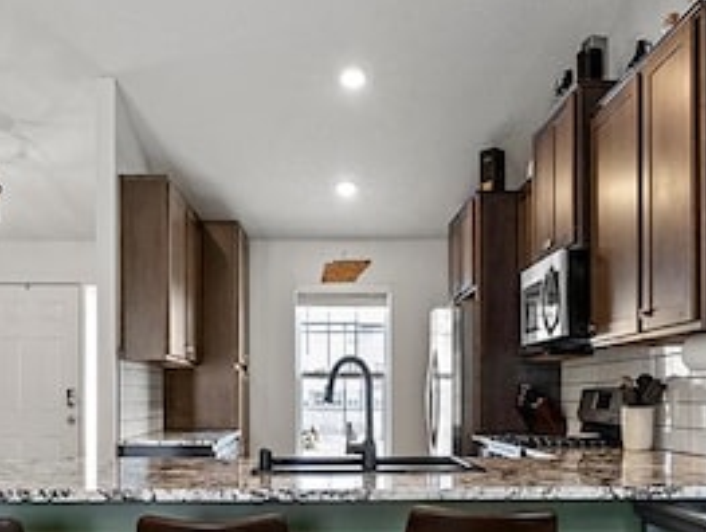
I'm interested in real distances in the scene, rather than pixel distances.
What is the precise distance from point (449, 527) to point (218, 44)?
10.1 feet

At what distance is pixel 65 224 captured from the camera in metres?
7.16

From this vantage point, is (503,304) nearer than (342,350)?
Yes

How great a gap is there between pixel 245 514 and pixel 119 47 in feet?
9.23

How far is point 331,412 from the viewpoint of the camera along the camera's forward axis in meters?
7.59

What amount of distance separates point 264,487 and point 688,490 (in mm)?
1033

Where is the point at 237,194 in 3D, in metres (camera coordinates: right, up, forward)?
(-0.80, 0.46, 6.23)

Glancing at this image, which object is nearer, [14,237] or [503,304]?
[503,304]

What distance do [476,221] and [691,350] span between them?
8.00 ft

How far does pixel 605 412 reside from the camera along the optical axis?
4083mm

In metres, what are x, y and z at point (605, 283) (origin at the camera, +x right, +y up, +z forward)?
(0.98, -0.09, 3.51)

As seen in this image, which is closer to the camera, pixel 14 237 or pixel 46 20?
pixel 46 20

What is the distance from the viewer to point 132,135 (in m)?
5.12

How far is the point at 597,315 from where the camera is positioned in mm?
3593

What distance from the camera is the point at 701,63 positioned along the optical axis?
273 centimetres

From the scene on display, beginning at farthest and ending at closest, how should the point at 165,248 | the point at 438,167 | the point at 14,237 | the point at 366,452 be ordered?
the point at 14,237 → the point at 438,167 → the point at 165,248 → the point at 366,452

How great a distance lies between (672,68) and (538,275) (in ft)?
4.64

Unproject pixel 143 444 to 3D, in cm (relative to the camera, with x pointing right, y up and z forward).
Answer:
(-109, -94, 451)

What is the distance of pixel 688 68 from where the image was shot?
2.76 m

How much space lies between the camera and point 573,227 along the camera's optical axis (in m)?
3.81

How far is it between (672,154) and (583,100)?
3.36 feet

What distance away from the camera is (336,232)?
7310 millimetres

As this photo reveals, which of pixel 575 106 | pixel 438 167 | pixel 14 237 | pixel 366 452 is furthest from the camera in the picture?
pixel 14 237
